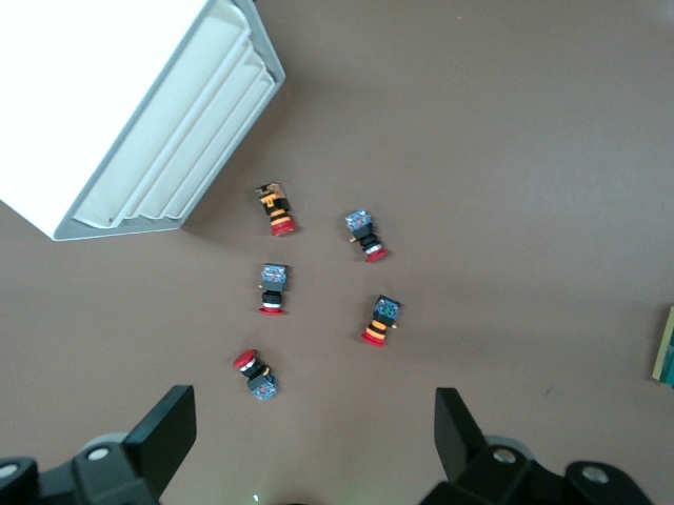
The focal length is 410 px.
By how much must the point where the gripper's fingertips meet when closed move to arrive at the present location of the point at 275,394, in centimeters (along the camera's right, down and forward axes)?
(-9.7, 16.4, 50.7)

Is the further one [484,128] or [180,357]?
[180,357]

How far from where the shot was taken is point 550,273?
2.110 feet

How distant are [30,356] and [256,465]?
0.418 m

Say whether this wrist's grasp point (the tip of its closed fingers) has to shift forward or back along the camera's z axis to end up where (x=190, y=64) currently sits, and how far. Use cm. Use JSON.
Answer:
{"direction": "forward", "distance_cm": 20.7}

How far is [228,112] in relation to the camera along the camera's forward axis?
0.533m

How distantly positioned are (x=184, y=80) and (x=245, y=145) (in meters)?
0.249

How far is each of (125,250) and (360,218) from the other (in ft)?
1.240

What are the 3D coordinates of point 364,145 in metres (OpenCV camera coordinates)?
(0.038, -0.171, 0.625)

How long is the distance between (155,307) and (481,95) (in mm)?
611

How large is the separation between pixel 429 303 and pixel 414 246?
0.309 feet

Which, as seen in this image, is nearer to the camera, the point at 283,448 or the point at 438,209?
the point at 438,209

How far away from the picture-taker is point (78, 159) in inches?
13.85

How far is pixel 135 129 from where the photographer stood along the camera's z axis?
368 mm

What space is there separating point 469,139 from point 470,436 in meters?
0.580

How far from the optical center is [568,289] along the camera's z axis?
2.118 feet

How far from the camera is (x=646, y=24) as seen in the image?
1.970 ft

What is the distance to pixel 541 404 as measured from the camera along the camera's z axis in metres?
0.667

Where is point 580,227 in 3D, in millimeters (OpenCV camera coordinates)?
(377, -46, 635)

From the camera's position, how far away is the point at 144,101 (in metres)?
0.349

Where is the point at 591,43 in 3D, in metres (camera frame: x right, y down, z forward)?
(0.375, -0.319, 0.604)

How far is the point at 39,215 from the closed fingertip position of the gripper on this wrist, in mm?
336

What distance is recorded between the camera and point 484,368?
0.661 meters

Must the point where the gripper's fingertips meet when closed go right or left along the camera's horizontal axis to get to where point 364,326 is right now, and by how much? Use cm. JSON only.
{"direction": "right", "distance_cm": 5.0}
